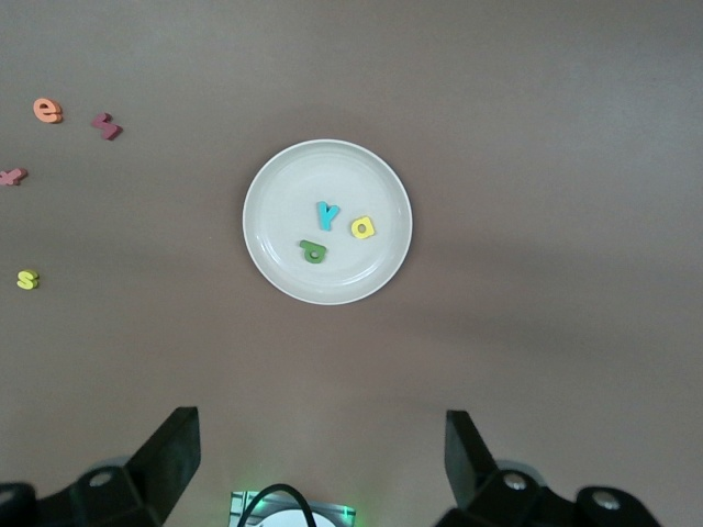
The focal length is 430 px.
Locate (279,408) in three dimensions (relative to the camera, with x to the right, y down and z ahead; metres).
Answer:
(-0.107, 0.206, 0.607)

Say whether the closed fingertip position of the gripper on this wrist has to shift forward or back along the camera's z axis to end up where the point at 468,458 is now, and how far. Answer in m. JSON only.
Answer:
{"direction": "back", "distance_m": 0.046}

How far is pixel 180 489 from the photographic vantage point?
5.18 inches

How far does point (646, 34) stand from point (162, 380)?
0.729m

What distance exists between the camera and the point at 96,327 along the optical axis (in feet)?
1.878

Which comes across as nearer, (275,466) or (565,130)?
(565,130)

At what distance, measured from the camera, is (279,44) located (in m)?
0.460

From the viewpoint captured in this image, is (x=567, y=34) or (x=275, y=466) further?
(x=275, y=466)

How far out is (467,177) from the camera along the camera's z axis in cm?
50.2

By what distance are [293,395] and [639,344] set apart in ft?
1.566

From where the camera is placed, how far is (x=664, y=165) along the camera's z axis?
49.5 cm

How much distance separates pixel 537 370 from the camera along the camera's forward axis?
22.84 inches

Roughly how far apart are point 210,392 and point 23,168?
1.203 feet

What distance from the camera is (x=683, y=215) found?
513 mm

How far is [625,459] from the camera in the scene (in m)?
0.621

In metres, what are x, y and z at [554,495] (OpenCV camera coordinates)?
(0.051, 0.059, 0.107)

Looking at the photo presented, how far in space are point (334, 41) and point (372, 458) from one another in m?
0.561

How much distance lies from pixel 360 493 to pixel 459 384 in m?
0.240

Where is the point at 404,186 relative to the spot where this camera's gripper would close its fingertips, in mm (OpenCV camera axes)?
(71, -154, 343)

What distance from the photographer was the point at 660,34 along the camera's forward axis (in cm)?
45.2

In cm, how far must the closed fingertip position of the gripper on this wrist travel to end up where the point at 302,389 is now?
45.2

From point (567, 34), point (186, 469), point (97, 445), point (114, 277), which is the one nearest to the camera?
point (186, 469)

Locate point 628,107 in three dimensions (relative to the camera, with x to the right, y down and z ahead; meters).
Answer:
(0.310, -0.179, 0.475)

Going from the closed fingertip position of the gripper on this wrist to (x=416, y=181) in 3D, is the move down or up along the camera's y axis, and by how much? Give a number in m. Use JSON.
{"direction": "up", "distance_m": 0.159}

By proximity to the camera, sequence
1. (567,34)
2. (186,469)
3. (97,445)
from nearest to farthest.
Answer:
(186,469) → (567,34) → (97,445)

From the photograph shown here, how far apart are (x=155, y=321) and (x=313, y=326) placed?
21.3 cm

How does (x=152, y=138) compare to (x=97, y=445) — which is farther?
(x=97, y=445)
